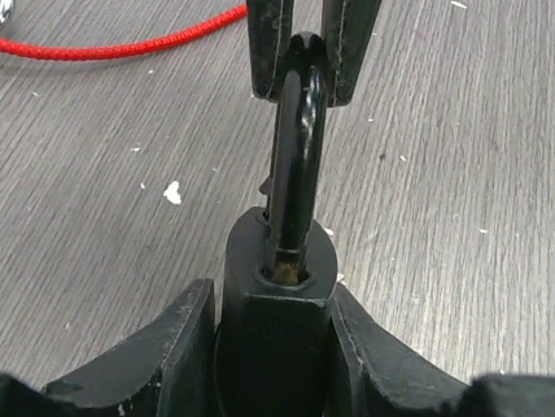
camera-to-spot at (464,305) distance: 0.18 m
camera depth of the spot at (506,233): 0.20 m
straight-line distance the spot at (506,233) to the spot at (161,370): 0.16 m
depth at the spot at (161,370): 0.08 m
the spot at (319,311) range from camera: 0.10 m
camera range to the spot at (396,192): 0.21 m
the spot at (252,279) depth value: 0.10 m
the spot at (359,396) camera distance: 0.08 m
